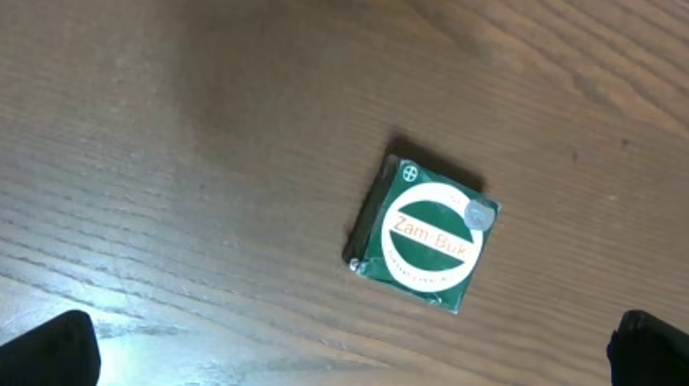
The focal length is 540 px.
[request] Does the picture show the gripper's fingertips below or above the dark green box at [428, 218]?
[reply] below
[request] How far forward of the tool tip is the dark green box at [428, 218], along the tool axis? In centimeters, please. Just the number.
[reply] 15.7
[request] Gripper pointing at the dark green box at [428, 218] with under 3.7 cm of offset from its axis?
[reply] no
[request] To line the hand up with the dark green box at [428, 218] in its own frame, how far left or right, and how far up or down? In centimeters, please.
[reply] 4.0 to the right, 7.6 down
